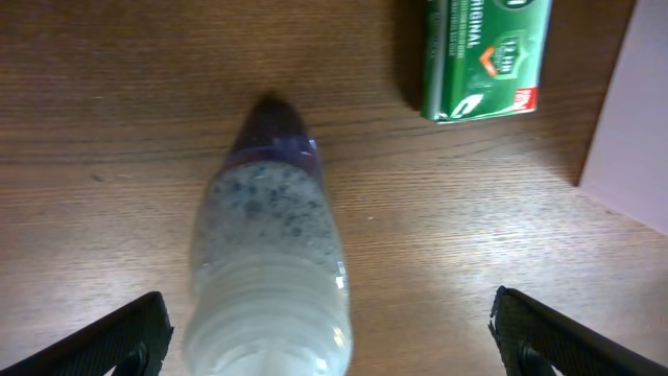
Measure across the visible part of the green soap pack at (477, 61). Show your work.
Real span: about 5.4 cm
Opposite edges: (426, 61), (541, 61)
Span in the image = 541 - 426 = 115 px
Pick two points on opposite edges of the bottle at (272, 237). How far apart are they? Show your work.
Real span: about 4.0 cm
Opposite edges: (195, 237), (337, 237)
Span in the image = 337 - 195 = 142 px
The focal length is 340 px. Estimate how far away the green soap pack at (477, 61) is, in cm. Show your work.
Depth = focal length * real span / span in the image = 340 * 5.4 / 115 = 16.0 cm
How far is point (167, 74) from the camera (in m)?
0.168
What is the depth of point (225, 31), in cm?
16.4
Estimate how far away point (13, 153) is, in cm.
17.4
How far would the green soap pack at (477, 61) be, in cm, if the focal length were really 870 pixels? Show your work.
Depth = focal length * real span / span in the image = 870 * 5.4 / 115 = 40.9 cm
